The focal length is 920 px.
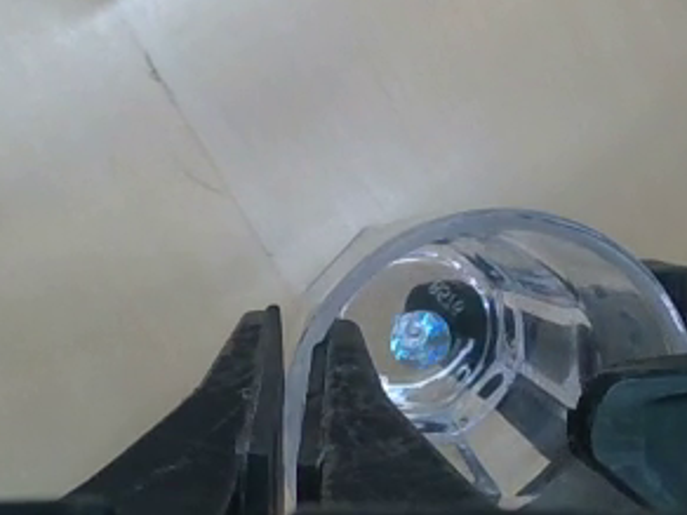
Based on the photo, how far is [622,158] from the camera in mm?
461

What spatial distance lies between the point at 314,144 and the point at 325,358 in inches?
10.33

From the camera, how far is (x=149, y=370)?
1.112ft

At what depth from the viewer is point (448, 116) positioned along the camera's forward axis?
40.8 cm

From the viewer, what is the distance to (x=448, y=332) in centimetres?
21.2

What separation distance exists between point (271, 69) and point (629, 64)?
202 mm

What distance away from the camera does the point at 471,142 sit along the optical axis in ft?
1.357

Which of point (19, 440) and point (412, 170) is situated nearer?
point (19, 440)

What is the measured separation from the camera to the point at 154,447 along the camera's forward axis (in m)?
0.091

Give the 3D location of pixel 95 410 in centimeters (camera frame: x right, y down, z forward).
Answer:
(-8.8, 5.4, 32.9)

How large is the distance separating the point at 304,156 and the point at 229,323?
0.074 meters

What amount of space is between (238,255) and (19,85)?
0.331 feet

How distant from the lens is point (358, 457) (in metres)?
0.087

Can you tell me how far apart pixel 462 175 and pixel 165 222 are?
5.51 inches

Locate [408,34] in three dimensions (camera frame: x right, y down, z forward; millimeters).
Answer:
(28, -97, 397)

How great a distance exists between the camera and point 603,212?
1.491 feet

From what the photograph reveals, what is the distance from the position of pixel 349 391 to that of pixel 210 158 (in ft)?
0.840

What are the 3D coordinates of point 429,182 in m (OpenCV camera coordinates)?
(0.037, -0.033, 0.403)

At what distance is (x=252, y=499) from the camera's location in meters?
0.087
